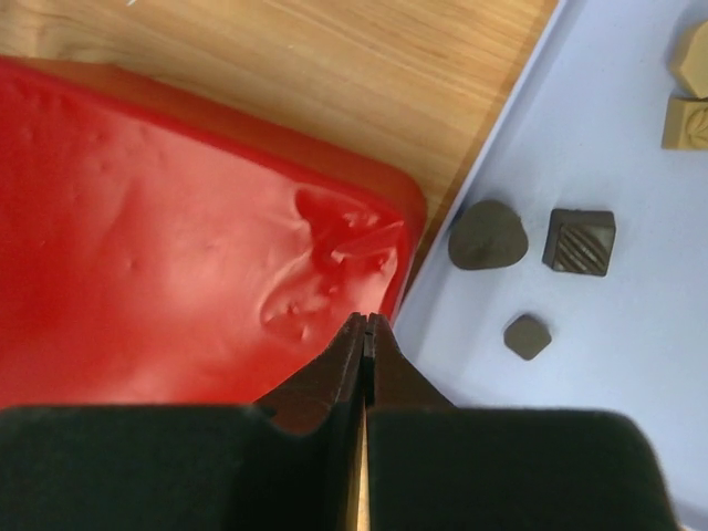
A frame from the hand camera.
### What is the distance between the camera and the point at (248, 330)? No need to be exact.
Its depth is about 18 centimetres.

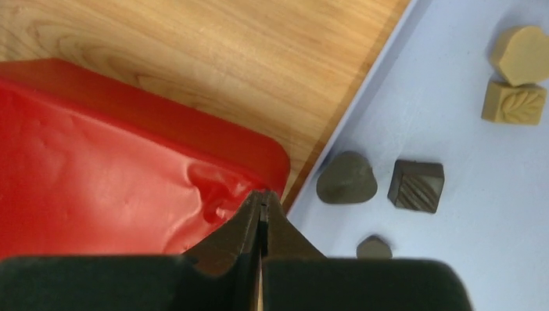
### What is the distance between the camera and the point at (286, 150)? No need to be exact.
Its depth is about 21 centimetres.

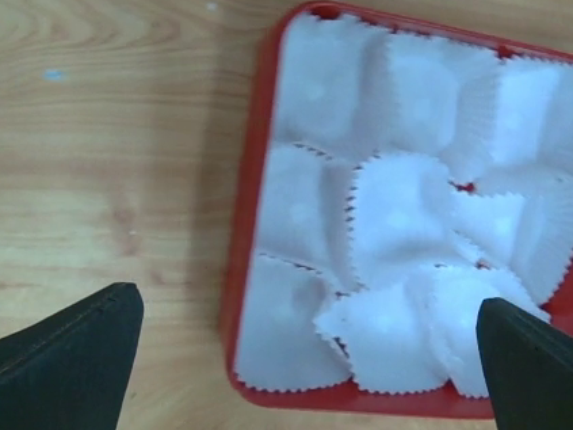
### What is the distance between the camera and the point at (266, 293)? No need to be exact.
Its depth is about 30 centimetres.

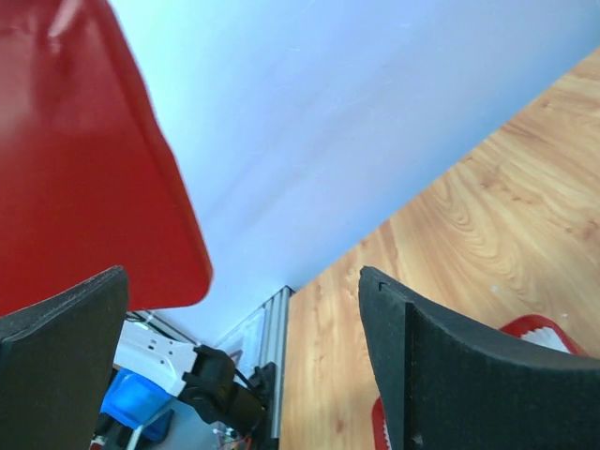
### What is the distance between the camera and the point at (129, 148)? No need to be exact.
Its depth is about 20 centimetres.

